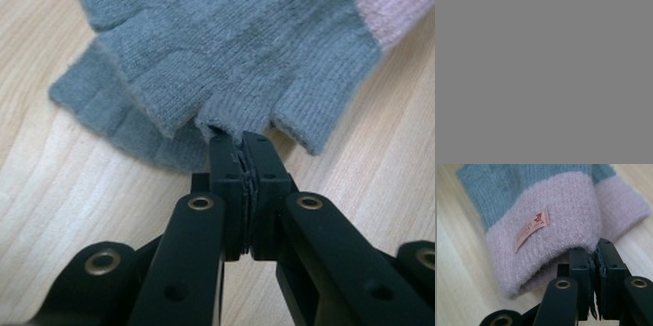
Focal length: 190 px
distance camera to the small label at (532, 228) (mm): 111
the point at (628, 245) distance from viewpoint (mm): 164
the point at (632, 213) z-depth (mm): 152
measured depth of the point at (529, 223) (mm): 116
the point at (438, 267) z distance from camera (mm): 171
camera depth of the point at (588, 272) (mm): 75
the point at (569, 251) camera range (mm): 94
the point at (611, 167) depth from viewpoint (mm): 180
